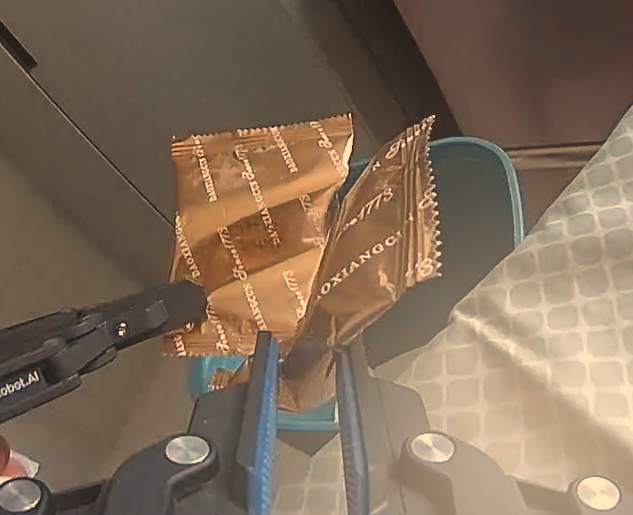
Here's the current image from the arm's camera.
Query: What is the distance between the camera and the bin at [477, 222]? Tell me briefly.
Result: 35.4 centimeters or so.
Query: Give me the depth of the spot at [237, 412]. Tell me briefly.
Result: It's roughly 9.5 centimeters from the lens.
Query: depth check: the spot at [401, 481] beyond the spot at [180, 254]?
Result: No
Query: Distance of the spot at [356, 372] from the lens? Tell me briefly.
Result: 10.4 centimeters.
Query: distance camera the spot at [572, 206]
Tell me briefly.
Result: Estimated at 18.7 centimeters.
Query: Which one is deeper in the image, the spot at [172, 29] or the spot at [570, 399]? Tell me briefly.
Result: The spot at [172, 29] is further.
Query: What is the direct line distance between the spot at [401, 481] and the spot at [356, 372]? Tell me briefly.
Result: Estimated: 3.0 centimeters.
